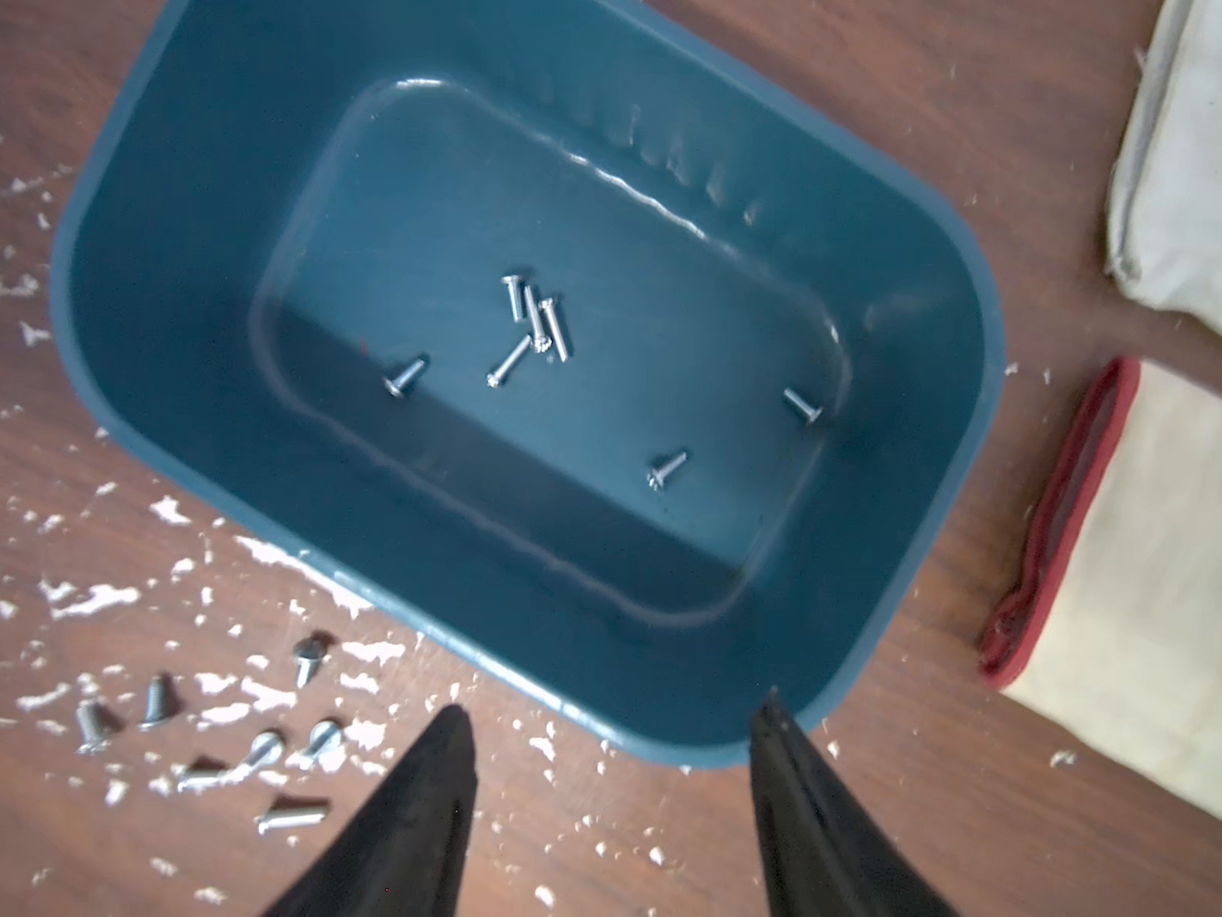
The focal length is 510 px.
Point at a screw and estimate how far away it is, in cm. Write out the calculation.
Location: (499, 374)
Edges: (489, 385), (532, 338)
Size in pixels = √((532 − 489)² + (385 − 338)²) = 64 px
Real size ≈ 2.4 cm
Depth = focal length × real size / size in pixels = 510 × 2.4 / 64 = 19.1 cm
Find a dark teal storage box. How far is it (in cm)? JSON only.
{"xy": [346, 157], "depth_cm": 20.0}
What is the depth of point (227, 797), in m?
0.21
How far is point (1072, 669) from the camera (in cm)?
18.6
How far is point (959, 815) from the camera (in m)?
0.21
